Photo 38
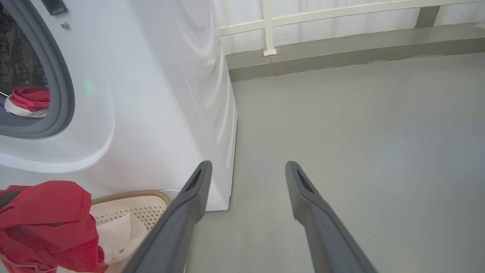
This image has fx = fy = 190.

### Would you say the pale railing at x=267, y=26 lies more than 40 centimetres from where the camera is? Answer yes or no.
yes

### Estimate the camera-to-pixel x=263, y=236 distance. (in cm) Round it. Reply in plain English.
About 44 centimetres.

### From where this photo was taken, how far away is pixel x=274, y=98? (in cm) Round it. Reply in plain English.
It's roughly 85 centimetres from the lens.

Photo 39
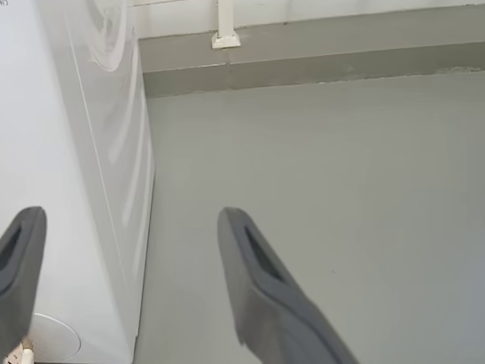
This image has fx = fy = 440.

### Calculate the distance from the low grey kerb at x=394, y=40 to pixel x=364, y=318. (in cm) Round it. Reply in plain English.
Around 79 centimetres, point to point.

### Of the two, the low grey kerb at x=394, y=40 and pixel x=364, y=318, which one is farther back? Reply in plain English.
The low grey kerb at x=394, y=40, it's more distant.

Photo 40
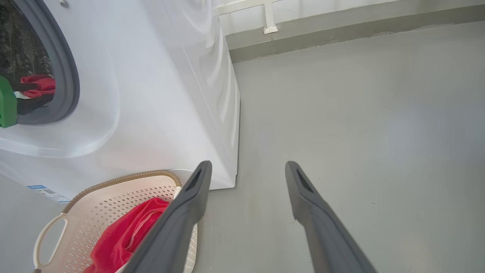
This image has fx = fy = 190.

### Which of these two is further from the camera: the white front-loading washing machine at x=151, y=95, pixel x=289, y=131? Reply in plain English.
Pixel x=289, y=131 is further.

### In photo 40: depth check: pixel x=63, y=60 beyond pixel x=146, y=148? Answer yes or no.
no

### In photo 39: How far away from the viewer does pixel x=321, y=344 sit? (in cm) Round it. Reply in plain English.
The depth is 8 centimetres.

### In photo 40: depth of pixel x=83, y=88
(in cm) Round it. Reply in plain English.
Close to 29 centimetres.

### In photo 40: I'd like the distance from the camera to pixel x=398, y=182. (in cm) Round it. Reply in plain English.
Approximately 43 centimetres.

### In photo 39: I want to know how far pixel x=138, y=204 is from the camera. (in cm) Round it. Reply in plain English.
The camera is 63 centimetres from pixel x=138, y=204.

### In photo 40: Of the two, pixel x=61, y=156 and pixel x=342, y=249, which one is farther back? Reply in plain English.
That's pixel x=61, y=156.

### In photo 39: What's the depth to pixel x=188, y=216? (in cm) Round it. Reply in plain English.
Looks like 79 centimetres.

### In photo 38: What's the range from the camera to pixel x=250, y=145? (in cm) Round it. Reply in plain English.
That's 66 centimetres.

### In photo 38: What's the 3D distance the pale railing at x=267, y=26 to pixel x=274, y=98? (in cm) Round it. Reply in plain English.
Estimated: 44 centimetres.

